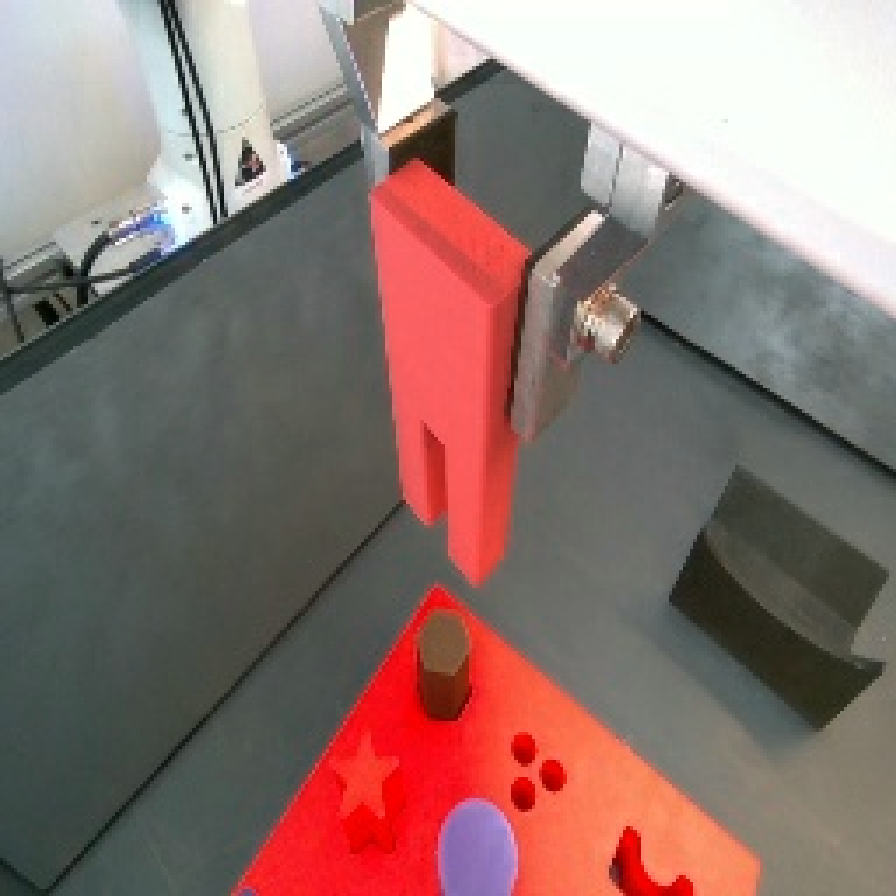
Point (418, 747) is 49 mm above the table.
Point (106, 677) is 50 mm above the table.
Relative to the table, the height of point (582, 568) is 0 mm.
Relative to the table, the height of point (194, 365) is 126 mm.
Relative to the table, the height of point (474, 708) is 50 mm.
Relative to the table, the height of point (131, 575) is 75 mm.
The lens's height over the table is 395 mm.
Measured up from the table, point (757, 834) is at 0 mm.
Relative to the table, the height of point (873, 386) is 40 mm.
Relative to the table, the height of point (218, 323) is 134 mm.
